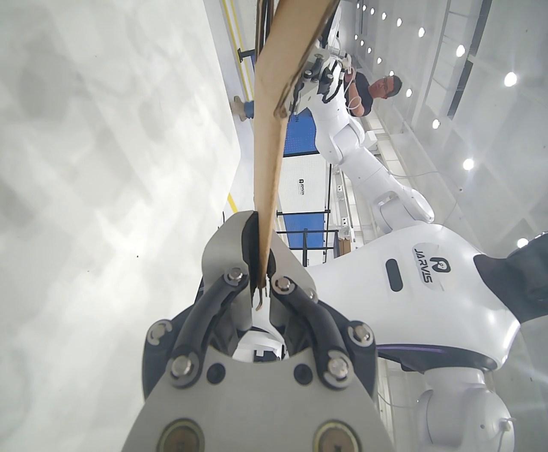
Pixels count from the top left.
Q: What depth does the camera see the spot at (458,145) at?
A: ~3.487 m.
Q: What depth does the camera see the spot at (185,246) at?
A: ~0.398 m.
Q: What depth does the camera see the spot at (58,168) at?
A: ~0.183 m.
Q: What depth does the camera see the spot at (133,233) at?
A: ~0.275 m.
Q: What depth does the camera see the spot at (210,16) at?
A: ~1.826 m.
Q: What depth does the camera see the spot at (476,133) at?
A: ~3.110 m.
